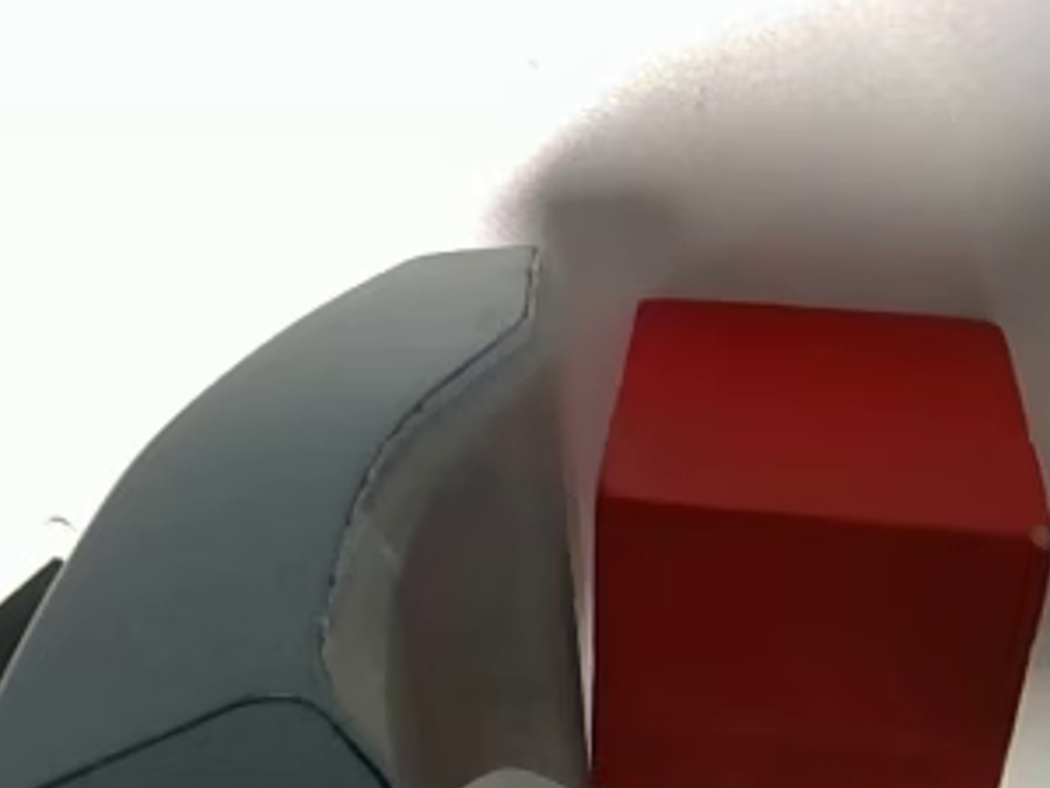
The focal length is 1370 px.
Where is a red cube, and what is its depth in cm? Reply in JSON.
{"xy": [820, 555], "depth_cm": 12.2}
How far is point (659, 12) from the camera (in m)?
0.140
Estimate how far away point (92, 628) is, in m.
0.083
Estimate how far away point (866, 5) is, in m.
0.136
